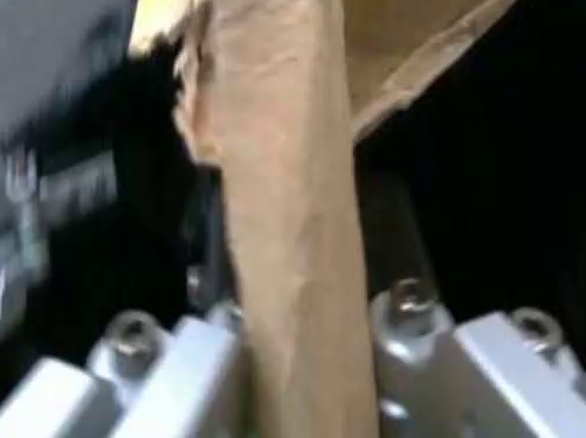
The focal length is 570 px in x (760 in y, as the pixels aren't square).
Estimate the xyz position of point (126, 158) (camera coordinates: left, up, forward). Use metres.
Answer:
(0.062, 0.017, 0.208)

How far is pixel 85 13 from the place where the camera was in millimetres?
640

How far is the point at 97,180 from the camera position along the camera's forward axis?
199 mm

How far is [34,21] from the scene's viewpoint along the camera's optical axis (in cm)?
60.1

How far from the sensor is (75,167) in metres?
0.198

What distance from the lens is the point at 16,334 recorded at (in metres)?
0.182

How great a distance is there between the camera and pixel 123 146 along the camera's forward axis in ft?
0.678

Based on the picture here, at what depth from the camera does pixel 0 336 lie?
175 millimetres

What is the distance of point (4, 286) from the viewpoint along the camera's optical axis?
16.9 centimetres

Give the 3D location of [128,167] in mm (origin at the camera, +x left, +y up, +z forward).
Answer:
(61, 14, 208)

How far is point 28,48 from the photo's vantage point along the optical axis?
60.8cm
